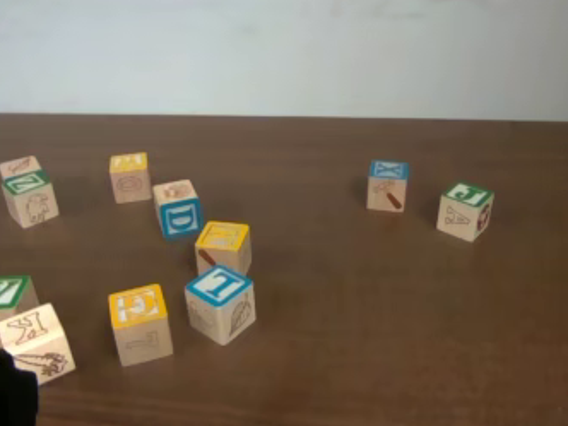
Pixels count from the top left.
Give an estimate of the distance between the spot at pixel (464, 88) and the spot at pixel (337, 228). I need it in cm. 26.9 centimetres.
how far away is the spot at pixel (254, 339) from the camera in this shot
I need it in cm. 34.3 centimetres.
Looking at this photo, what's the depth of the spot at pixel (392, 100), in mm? 618 millimetres.
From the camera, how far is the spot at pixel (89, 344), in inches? 13.5 inches.
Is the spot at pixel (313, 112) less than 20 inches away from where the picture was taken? No.
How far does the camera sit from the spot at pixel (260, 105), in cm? 63.4 centimetres.
